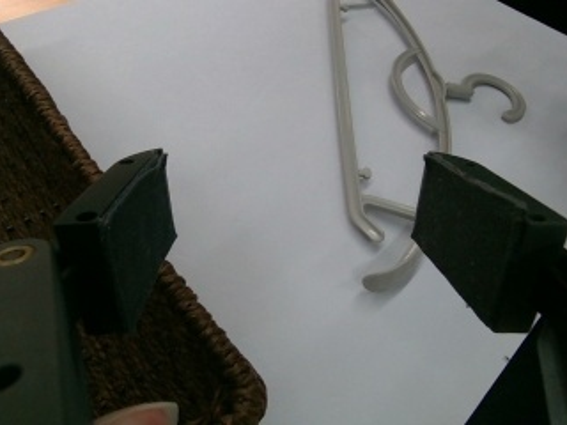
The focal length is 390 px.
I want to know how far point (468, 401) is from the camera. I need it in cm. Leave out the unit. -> 22.3
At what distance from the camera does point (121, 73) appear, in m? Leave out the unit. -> 0.339
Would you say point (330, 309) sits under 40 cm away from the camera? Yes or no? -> Yes
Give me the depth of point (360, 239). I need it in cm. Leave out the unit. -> 27.5
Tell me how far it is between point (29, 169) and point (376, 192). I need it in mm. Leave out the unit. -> 254
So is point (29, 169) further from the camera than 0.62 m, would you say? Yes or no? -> No
